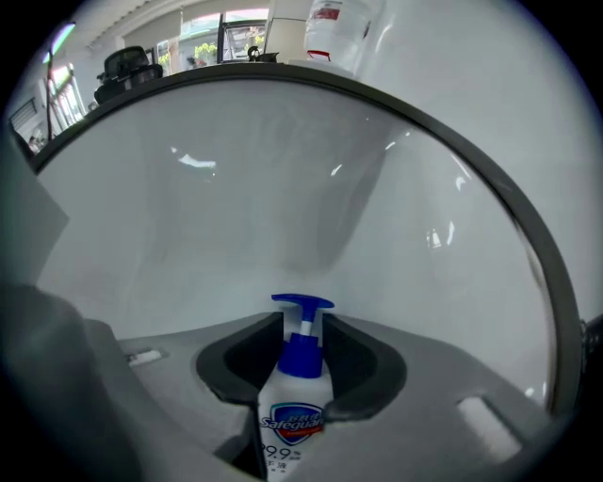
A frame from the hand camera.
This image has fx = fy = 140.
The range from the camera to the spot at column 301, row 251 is 9.8 centimeters.
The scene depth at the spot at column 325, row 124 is 8.5 centimeters.
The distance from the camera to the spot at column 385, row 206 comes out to 8.8 centimeters.
